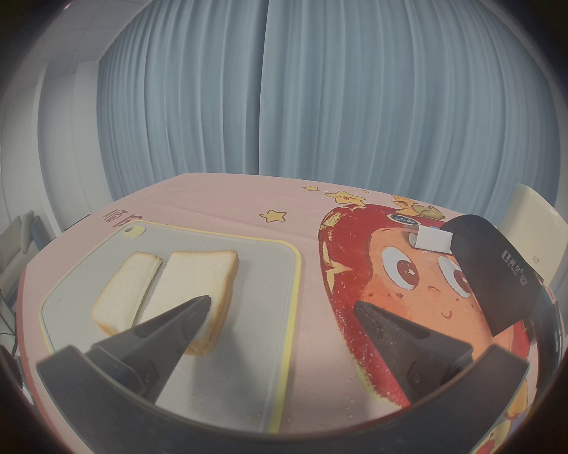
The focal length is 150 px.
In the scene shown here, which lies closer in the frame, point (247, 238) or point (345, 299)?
point (345, 299)

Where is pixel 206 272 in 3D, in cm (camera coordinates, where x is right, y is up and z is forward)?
(-5.7, -3.3, 10.2)

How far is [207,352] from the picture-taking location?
0.210 ft

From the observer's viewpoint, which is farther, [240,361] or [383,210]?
[383,210]

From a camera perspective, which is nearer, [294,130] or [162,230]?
[162,230]

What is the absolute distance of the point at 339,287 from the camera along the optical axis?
0.369ft

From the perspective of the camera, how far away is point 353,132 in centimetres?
62.7

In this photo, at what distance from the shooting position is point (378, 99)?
1.665ft

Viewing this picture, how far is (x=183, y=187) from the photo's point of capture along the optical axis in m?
0.31

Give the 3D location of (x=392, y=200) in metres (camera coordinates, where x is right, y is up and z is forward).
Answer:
(0.242, 0.059, 0.300)

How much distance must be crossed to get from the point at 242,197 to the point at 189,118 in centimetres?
109.8

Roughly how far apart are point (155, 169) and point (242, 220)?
61.85 inches

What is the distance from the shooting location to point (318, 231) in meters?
0.18

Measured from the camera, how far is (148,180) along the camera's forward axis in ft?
3.99

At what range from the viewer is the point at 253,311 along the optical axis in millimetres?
91

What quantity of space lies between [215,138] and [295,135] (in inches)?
20.87

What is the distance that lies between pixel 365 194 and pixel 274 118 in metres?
0.66

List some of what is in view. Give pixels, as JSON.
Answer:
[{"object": "black knife", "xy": [491, 272]}]
